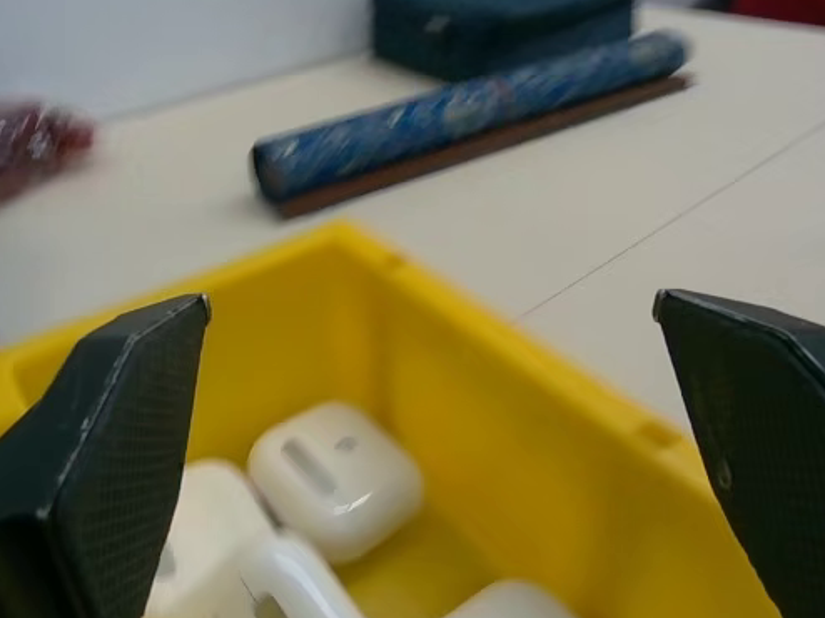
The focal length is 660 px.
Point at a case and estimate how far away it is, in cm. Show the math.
Location: (333, 476)
Edge pixels: (289, 417), (385, 539)
Size in the image = √((385 − 289)² + (539 − 417)²) = 155 px
True size ≈ 5.1 cm
Depth = focal length × true size ÷ size in the image = 660 × 5.1 ÷ 155 = 21.7 cm
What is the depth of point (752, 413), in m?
0.08
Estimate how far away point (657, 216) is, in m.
0.38
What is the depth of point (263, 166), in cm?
40.1
